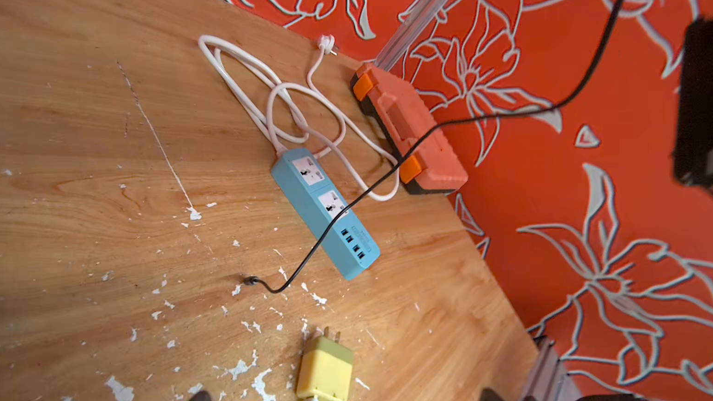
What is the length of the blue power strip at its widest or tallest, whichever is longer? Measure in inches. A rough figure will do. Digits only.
6
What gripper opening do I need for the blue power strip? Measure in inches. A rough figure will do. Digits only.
2
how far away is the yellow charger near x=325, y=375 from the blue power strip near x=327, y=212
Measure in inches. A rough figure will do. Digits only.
6
